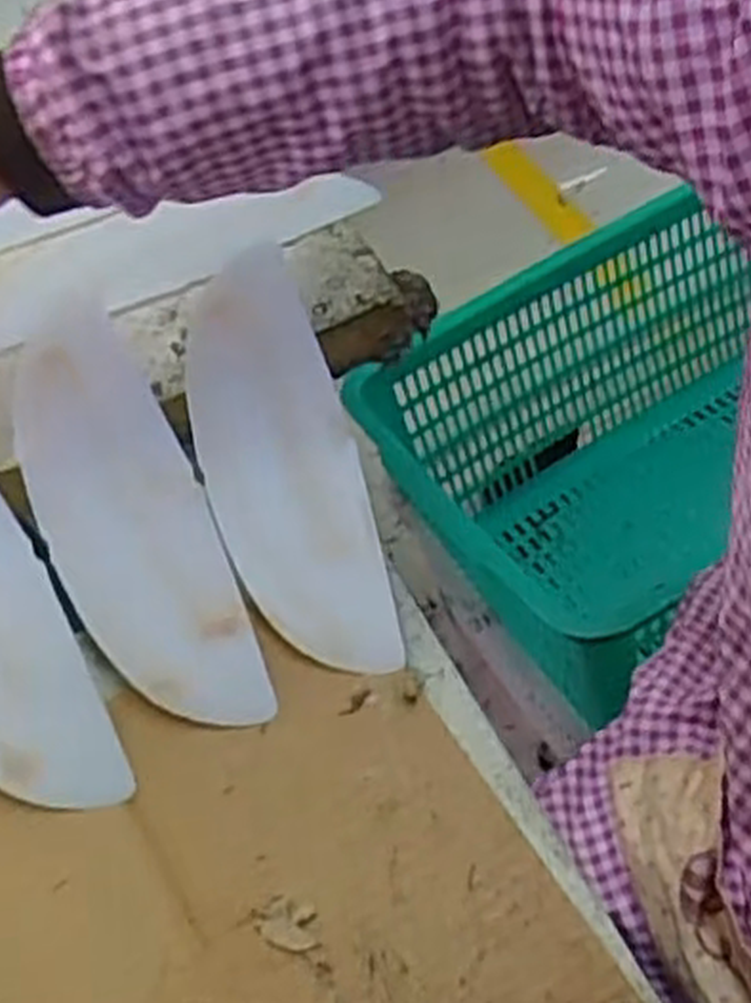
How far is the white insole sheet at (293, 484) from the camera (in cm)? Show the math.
Edges: (244, 249), (367, 675)
Real size ≈ 21.3 cm
Size in the image = √((367 − 244)² + (675 − 249)²) = 443 px
Focal length ≈ 1130 px
Depth = focal length × real size ÷ size in the image = 1130 × 21.3 ÷ 443 = 54.3 cm
